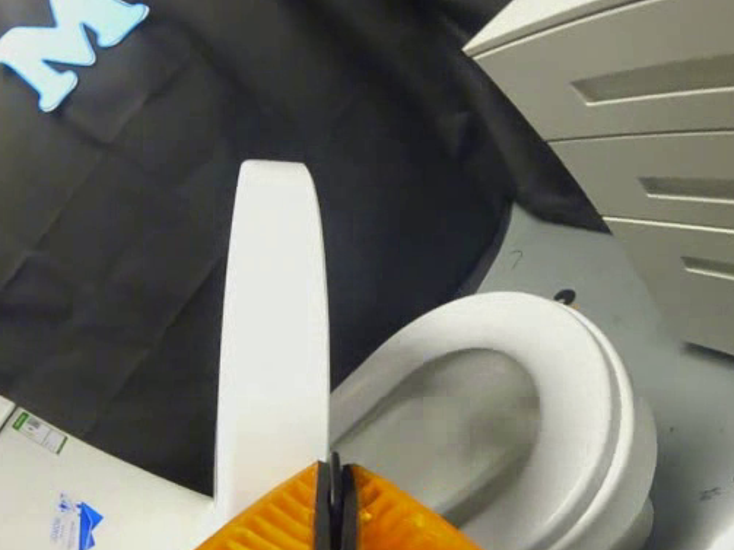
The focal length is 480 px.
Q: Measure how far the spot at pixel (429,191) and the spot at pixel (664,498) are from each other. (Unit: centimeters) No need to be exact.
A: Roughly 87 cm.
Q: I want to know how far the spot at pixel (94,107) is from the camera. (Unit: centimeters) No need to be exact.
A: Depth: 80 cm.
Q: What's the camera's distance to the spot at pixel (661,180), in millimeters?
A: Around 337 mm.
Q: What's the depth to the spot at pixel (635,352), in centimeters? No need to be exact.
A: Somewhere near 64 cm.
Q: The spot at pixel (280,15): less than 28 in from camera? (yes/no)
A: no
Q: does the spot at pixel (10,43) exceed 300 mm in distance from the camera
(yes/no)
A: yes
